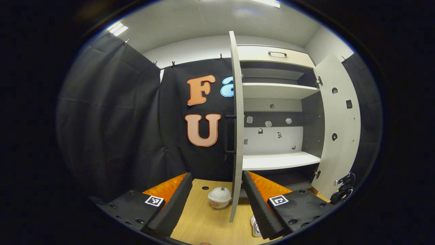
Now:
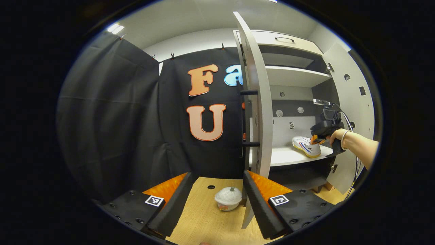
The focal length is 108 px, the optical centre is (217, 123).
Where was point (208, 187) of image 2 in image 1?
[202, 188]
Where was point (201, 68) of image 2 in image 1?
[199, 78]
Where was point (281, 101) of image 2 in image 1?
[270, 112]
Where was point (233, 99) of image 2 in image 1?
[227, 109]
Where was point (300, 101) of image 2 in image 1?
[289, 112]
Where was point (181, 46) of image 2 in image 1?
[182, 53]
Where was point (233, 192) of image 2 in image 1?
[223, 191]
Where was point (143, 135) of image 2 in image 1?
[144, 139]
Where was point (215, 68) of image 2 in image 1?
[213, 79]
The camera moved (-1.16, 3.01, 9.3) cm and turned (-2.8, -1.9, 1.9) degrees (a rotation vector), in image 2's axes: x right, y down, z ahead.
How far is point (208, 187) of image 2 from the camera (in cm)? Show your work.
Same point in image 1: (202, 188)
Lens distortion: too large to triangulate
Depth ≈ 69.3 cm
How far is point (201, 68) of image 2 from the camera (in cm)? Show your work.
Same point in image 1: (199, 78)
Lens distortion: too large to triangulate
Depth ≈ 88.9 cm
